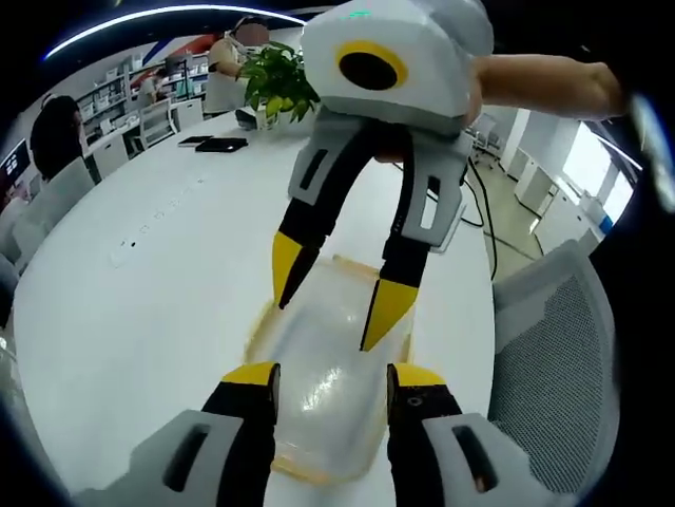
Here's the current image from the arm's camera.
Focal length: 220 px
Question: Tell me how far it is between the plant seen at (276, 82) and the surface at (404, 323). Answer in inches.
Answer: Somewhere around 25.5 in.

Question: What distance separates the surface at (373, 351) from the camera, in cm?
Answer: Its depth is about 22.1 cm.

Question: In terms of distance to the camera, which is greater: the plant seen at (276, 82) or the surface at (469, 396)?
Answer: That's the plant seen at (276, 82).

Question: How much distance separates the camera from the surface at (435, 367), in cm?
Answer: The surface at (435, 367) sits about 21.1 cm away.

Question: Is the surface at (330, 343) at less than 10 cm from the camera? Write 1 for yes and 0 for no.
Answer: 0

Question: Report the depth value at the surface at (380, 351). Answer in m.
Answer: Roughly 0.221 m.

